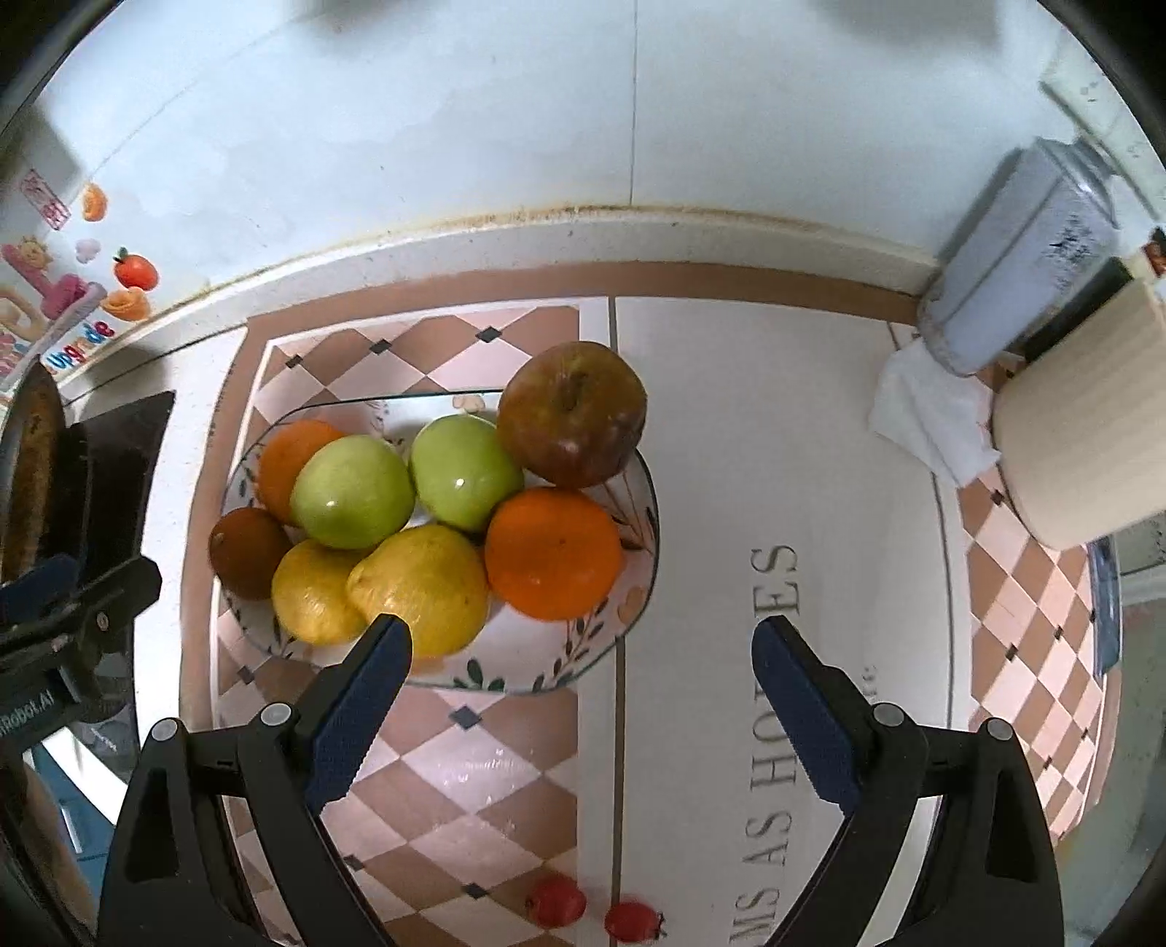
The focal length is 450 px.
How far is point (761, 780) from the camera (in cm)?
19.6
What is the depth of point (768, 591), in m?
0.226
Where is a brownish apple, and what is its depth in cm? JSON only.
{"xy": [572, 415], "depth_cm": 17.4}
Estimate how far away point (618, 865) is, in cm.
18.6
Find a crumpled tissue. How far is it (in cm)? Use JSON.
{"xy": [933, 415], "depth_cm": 23.8}
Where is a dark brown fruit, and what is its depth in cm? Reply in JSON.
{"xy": [248, 549], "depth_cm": 19.1}
